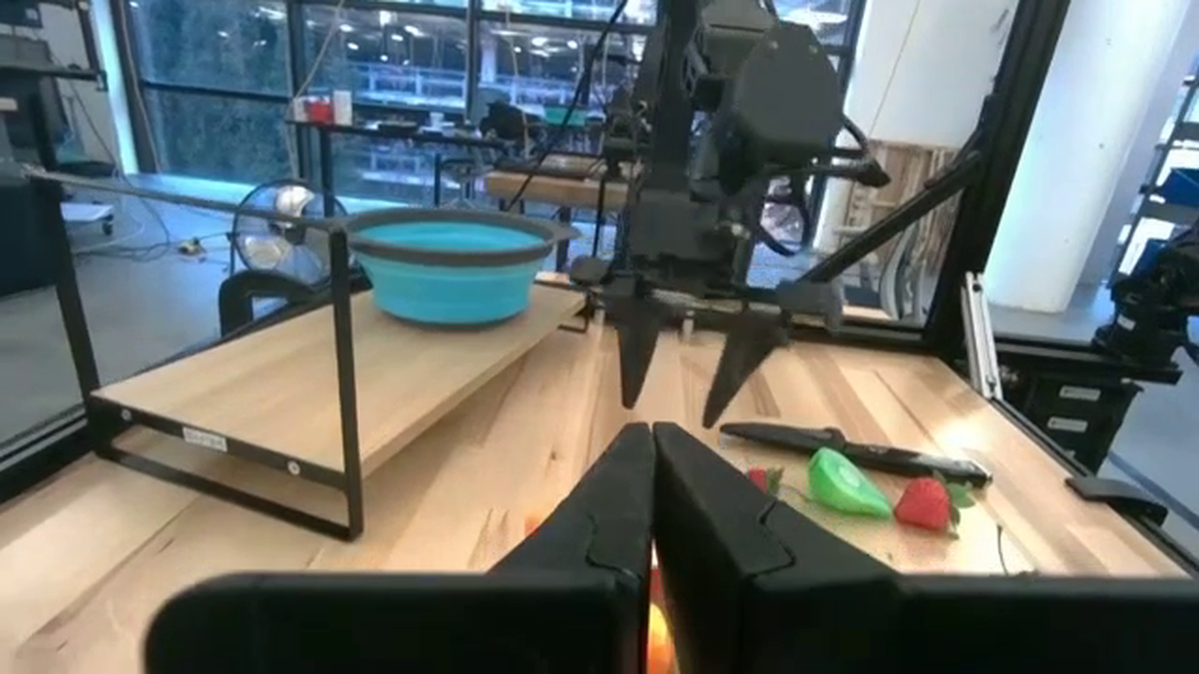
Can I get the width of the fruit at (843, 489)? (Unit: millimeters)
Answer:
Approximately 33 millimeters.
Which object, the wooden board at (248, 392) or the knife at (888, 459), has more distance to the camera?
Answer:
The knife is further away.
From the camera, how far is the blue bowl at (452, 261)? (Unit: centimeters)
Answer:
About 49.5 centimeters from the camera.
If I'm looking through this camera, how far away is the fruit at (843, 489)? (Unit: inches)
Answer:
That's 16.4 inches.
